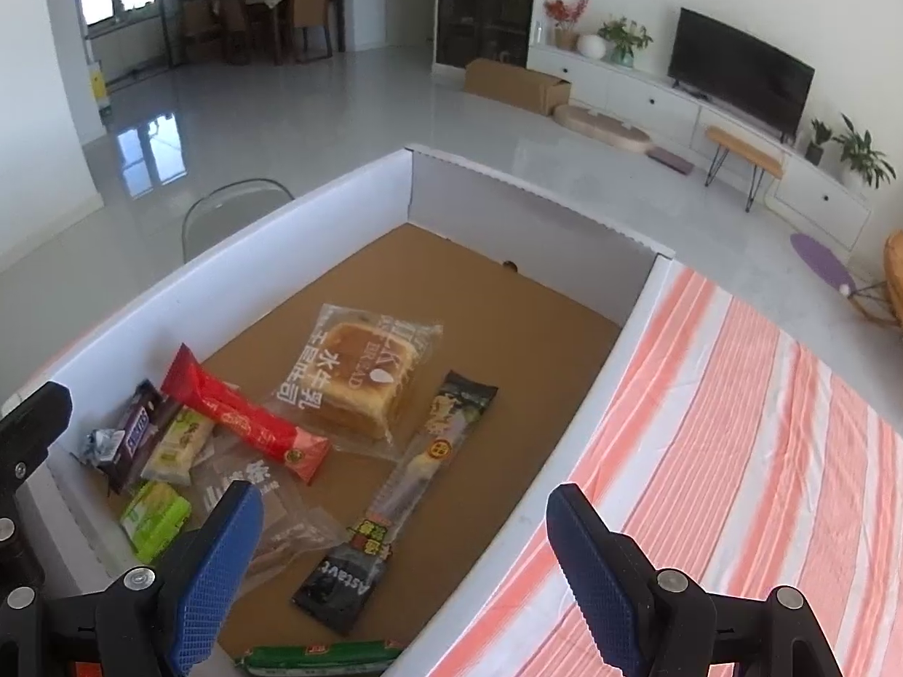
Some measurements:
Of the box @ (x=537, y=92) and the bread, the shallower in depth is the bread.
